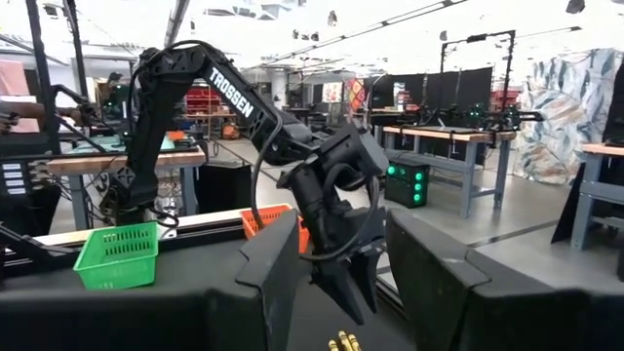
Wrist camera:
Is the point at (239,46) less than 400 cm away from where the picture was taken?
No.
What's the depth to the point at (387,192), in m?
About 3.555 m.
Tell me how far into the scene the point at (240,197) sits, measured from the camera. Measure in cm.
About 273.4 cm.
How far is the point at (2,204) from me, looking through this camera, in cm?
About 156.8 cm.
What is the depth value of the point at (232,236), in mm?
About 693 mm.
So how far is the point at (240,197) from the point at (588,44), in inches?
About 166.3 in.
